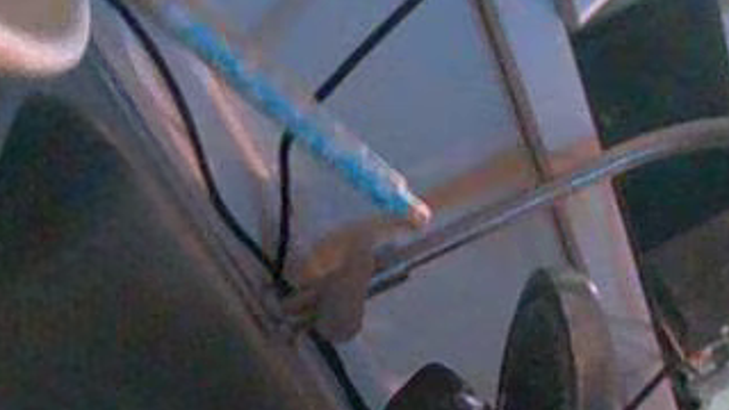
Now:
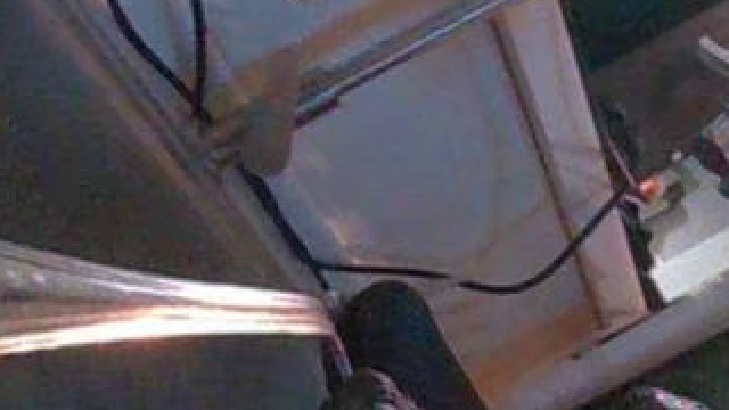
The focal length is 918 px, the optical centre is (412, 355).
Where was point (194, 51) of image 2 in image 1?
[278, 227]
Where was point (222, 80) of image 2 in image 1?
[301, 253]
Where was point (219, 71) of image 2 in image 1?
[299, 245]
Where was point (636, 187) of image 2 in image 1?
[686, 360]
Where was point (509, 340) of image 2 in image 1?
out of view
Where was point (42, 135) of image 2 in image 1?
[141, 301]
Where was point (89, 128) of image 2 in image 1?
[184, 296]
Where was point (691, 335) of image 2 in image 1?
out of view
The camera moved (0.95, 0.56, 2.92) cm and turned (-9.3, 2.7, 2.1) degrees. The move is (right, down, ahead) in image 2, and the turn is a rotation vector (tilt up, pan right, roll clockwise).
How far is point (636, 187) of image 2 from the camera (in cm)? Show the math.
Match in image 1: (686, 360)
Lens distortion: small
With the camera's turn undone = (686, 360) rotated by (9.3, -2.7, -2.1) degrees = (640, 201)
Shift in y = 201 − 187 = 14 px
Pixels from centre = 201 − 355 = -154 px
Depth = (focal length × move down − pixels from centre × move ahead) / shift = (918 × 0.56 − (-154) × 2.92) / 14 = (514.08 − (-449.68)) / 14 = 963.76 / 14 = 68.8 cm
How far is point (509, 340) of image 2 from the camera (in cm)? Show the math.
Match in image 1: out of view, so can't triangulate
Estimated depth ≈ 80.7 cm
